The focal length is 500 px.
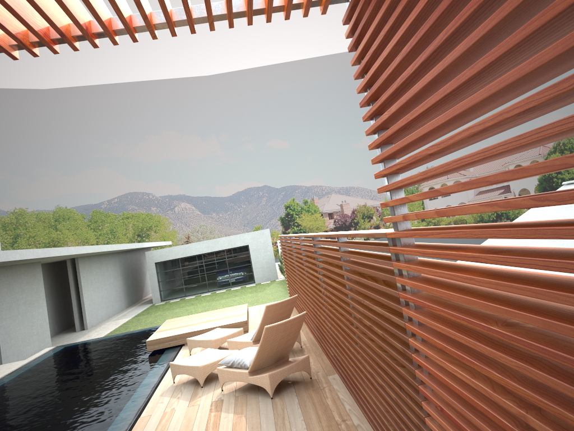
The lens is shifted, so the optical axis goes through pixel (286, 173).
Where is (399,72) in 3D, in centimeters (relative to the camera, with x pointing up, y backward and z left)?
(47, -231, -52)

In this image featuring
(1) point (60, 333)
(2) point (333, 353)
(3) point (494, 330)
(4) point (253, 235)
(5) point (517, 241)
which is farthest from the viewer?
(4) point (253, 235)

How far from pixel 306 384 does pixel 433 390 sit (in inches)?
144

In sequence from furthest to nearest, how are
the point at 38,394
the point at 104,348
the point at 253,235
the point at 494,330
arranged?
the point at 253,235 > the point at 104,348 > the point at 38,394 > the point at 494,330

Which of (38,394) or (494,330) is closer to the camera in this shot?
(494,330)

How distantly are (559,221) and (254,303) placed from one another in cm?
1795

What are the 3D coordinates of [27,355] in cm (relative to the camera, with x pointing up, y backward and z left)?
(-545, -1489, 779)

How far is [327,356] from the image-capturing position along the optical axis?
6925 millimetres

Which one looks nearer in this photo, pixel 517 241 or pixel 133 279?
pixel 517 241

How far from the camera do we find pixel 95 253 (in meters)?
20.9

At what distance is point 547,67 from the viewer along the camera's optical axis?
1244 mm

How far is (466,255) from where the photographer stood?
1821 millimetres

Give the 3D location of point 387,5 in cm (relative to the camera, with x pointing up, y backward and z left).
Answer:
(74, -218, -44)

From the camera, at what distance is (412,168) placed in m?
2.56

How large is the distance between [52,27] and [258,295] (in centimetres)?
1954

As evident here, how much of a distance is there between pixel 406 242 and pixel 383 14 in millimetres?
1216

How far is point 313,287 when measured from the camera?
7.26 m

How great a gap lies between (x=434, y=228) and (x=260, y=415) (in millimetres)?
3853

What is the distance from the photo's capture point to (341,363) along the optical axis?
564 cm

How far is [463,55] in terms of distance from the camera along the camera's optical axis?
5.31ft

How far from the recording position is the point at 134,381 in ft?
25.2

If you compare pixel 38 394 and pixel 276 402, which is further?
pixel 38 394

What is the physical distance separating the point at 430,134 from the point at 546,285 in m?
0.82
